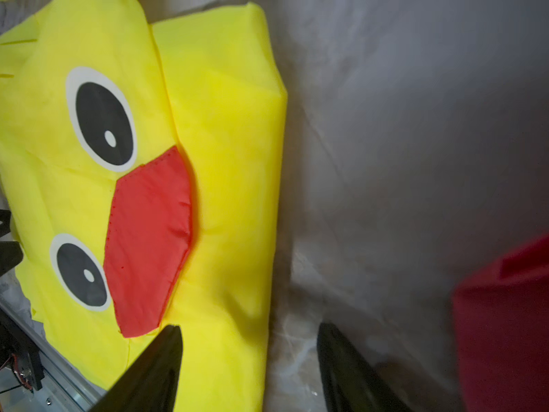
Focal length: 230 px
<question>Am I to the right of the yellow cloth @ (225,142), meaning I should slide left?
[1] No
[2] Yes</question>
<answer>[2] Yes</answer>
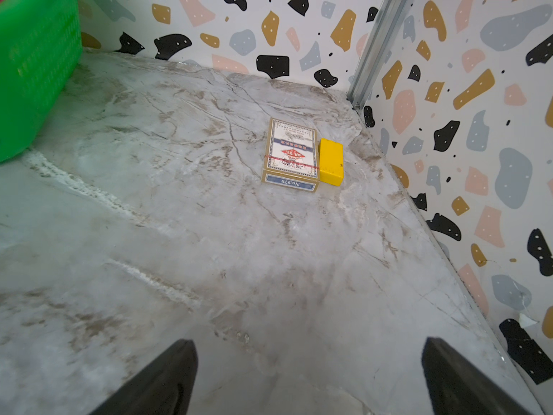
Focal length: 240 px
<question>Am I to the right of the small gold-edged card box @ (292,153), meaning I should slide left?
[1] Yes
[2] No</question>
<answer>[1] Yes</answer>
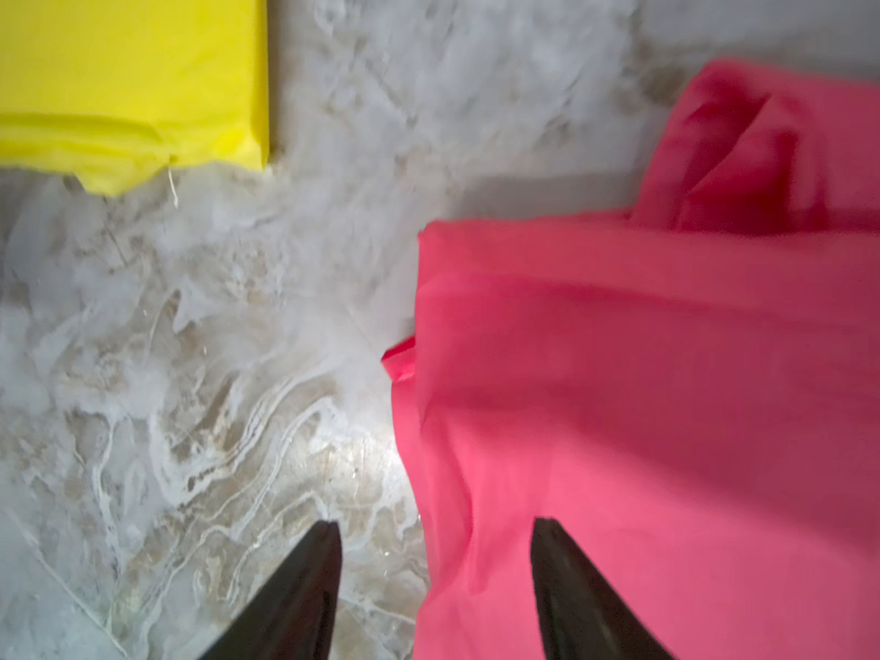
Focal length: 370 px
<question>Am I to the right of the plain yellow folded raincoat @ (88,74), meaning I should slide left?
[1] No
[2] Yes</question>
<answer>[2] Yes</answer>
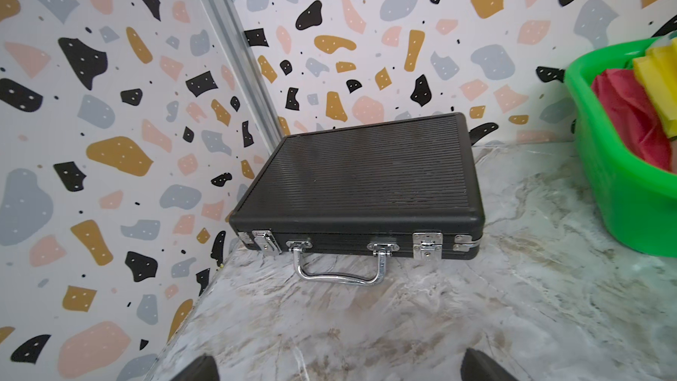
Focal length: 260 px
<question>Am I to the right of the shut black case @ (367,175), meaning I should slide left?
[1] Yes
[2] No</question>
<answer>[2] No</answer>
